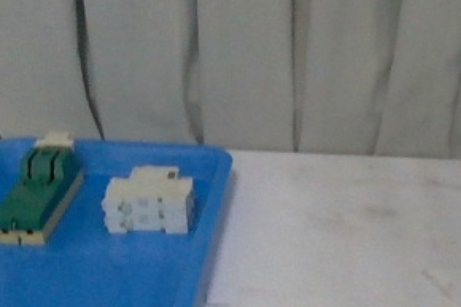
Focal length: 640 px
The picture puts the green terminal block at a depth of 553 mm.
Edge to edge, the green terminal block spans 52 mm.
